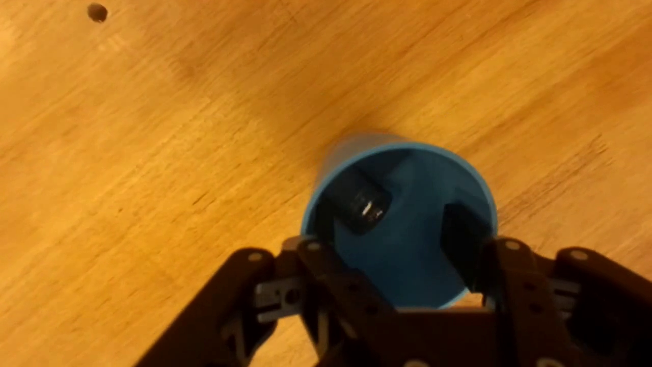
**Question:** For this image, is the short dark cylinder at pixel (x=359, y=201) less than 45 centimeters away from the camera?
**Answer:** Yes.

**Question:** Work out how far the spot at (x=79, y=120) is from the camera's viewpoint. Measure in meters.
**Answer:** 0.215 meters.

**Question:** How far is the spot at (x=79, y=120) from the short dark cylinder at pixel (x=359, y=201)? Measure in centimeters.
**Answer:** 16.7 centimeters.

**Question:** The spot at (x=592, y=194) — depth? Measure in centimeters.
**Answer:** 23.6 centimeters.

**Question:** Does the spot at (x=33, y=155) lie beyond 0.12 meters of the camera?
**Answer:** Yes.

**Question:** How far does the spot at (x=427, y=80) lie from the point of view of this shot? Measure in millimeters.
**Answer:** 215 millimeters.

